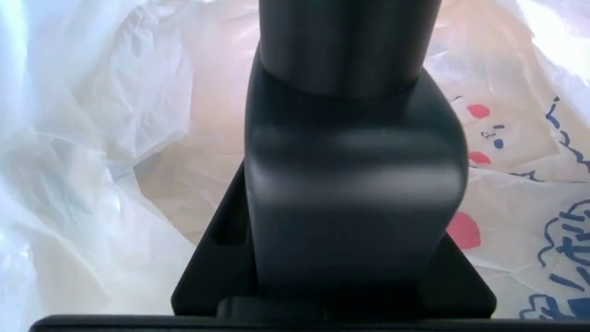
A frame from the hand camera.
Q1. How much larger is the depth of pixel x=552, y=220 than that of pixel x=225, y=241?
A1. 0.082 m

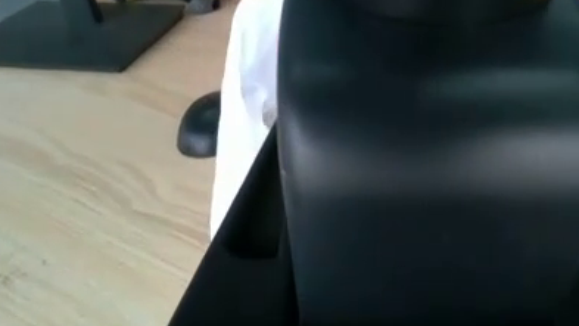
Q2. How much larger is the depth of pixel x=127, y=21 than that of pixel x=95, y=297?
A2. 0.353 m

